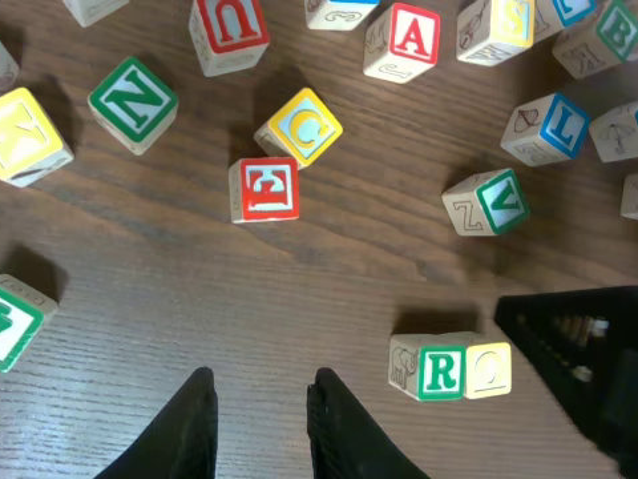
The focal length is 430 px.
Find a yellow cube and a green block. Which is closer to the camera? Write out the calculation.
Yellow cube: pixel (9, 128), depth ≈ 18.0 cm
Green block: pixel (503, 201), depth ≈ 24.5 cm
Comparison: 18.0 < 24.5
Closer to the camera: yellow cube
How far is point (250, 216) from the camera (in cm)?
20.8
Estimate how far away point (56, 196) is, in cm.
21.3
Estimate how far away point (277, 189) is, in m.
0.21
